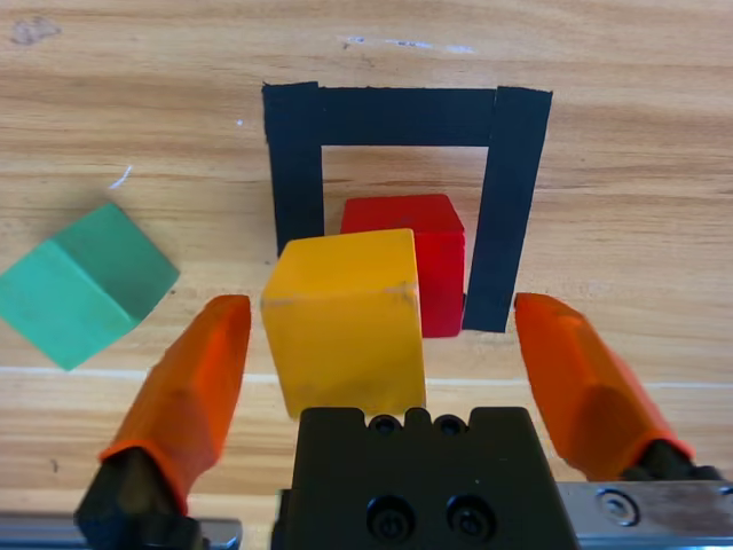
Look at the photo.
Operator: Judge whether the red cube located at [442, 277] lies more than 200 millimeters away from the camera. Reply YES or NO.
Robot: NO
Operator: What's the camera's distance to the spot at pixel [235, 320] (mm)?
Robot: 123
Operator: depth of the yellow cube located at [340, 322]
[mm]
Robot: 109
Operator: Is the separation between the spot at pixel [566, 219] and the camera under 130 millimeters? Reply YES or NO.
Robot: NO
Operator: What's the z-distance of the spot at pixel [60, 146] from the camera (mm)?
Robot: 169
Operator: Of the spot at pixel [652, 379] and the spot at pixel [151, 235], which is a longer way from the camera?
Robot: spot at pixel [652, 379]
